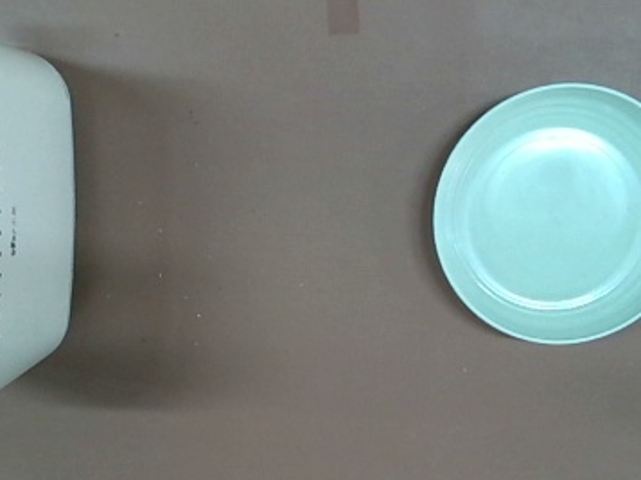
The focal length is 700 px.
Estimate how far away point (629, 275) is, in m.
0.55
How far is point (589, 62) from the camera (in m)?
0.53
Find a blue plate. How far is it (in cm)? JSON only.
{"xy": [568, 191], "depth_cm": 54.1}
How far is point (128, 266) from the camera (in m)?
0.57
